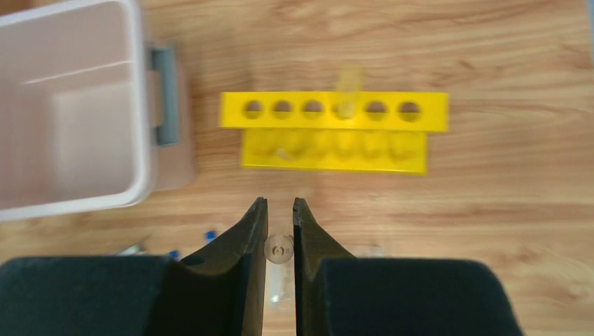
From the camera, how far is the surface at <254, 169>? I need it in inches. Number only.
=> 16.1
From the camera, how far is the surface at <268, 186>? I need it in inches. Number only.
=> 15.9
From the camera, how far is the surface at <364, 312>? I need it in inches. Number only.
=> 1.2
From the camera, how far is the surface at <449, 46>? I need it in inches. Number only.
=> 14.9
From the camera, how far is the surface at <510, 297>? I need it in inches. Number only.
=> 13.6
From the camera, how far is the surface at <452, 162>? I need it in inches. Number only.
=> 14.5
